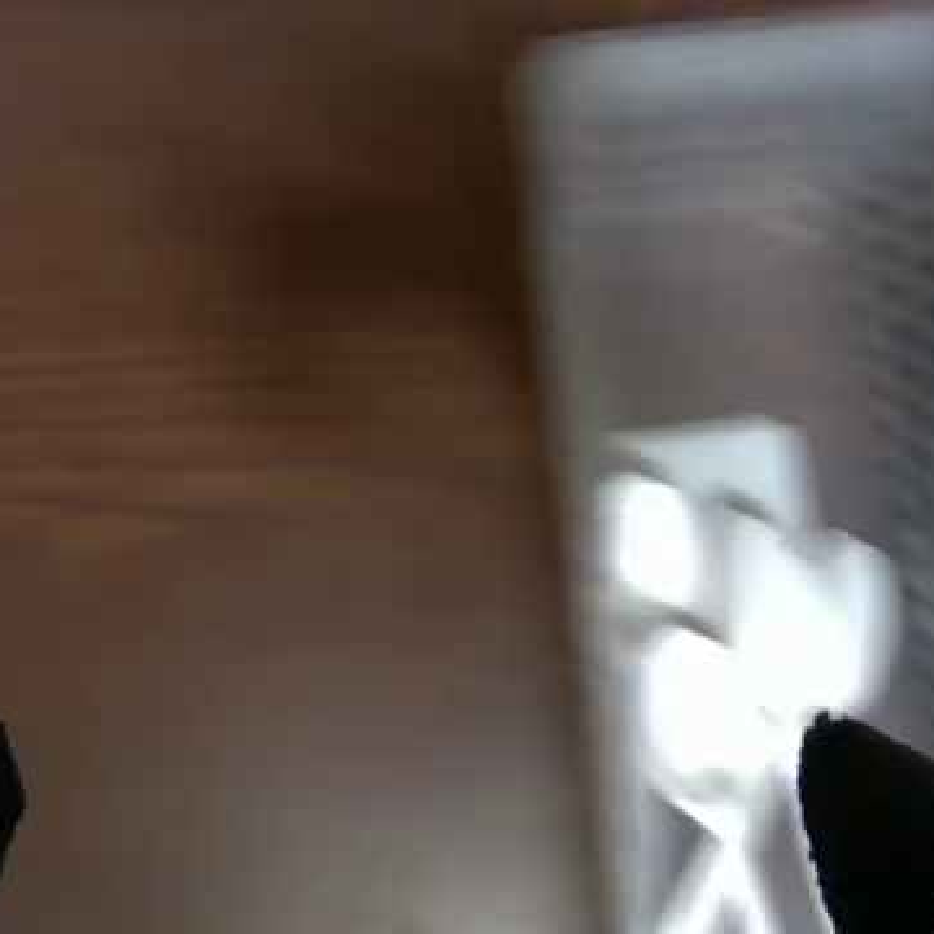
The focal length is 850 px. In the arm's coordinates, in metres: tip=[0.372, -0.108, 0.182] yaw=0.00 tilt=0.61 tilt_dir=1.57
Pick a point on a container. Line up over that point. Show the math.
Container: at (911, 312)
Spot straight below the gripper: (391, 654)
Gap right in the image ≈ 0.164 m
Gap up in the image ≈ 0.110 m
Image right, in the arm's axes = (cos(yaw), sin(yaw)) = (cos(0.00), sin(0.00)) = (1.000, 0.000)
Image up, in the arm's axes = (-sin(yaw), cos(yaw)) = (0.000, 1.000)
Move = gap right × image right + gap up × image up = 0.164 × (1.000, 0.000) + 0.110 × (0.000, 1.000) = (0.164, 0.110) m
New position = tip + move = (0.372, -0.108) + (0.164, 0.110) = (0.536, 0.002) m
Distance to move = √(0.164² + 0.110²) = 0.197 m
Already lined up (within 0.02 m)? 0.197 ≥ 0.02, so no
